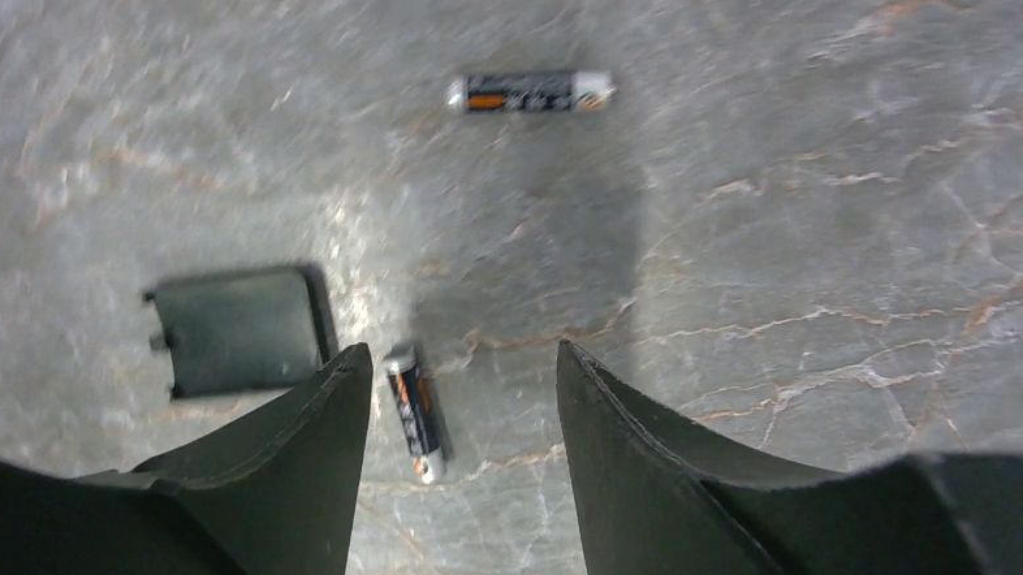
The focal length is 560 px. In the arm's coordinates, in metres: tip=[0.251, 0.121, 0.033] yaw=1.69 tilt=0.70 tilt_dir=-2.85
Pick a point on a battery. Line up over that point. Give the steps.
Battery: pixel (542, 91)
Spot straight below the gripper: (475, 332)
Gap right in the picture ≈ 0.018 m
Gap up in the picture ≈ 0.069 m
Picture right, in the arm's axes = (cos(yaw), sin(yaw)) = (cos(1.69), sin(1.69)) = (-0.119, 0.993)
Picture up, in the arm's axes = (-sin(yaw), cos(yaw)) = (-0.993, -0.119)
Move = gap right · picture right + gap up · picture up = 0.018 · (-0.119, 0.993) + 0.069 · (-0.993, -0.119) = (-0.071, 0.010) m
Goal = tip + move = (0.251, 0.121) + (-0.071, 0.010) = (0.180, 0.131) m
Length of the move = √((-0.071)² + 0.010²) = 0.072 m
Lined up before moving (within 0.02 m)? 0.072 ≥ 0.02, so no
